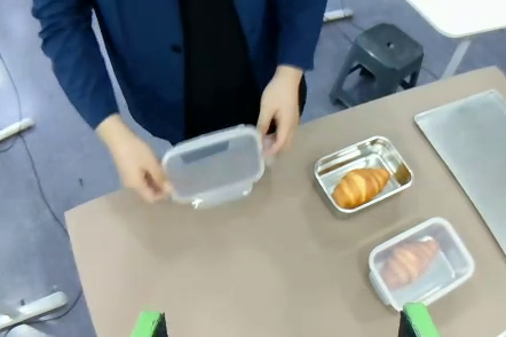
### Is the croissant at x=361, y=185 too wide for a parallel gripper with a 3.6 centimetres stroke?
Yes.

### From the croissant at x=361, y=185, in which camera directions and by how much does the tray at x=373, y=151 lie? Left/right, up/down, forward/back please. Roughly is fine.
4 centimetres right / 7 centimetres up / 8 centimetres forward.

